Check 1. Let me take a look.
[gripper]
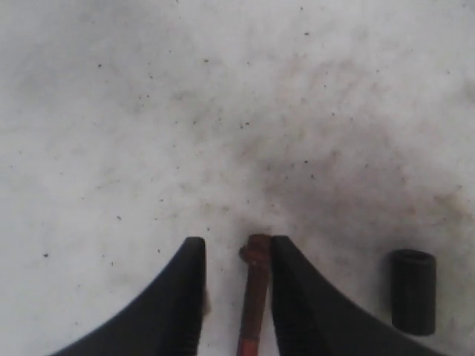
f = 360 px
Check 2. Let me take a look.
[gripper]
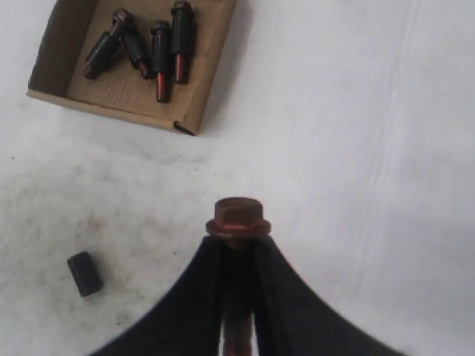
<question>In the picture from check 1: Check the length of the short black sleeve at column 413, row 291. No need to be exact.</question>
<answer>~4 cm.</answer>
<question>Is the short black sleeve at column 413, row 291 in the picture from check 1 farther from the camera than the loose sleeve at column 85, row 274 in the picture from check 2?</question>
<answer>No.</answer>
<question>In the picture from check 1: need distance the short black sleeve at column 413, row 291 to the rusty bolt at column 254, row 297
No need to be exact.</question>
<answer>~7 cm.</answer>
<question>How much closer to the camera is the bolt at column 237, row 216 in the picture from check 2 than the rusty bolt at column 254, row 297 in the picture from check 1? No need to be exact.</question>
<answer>6 cm.</answer>
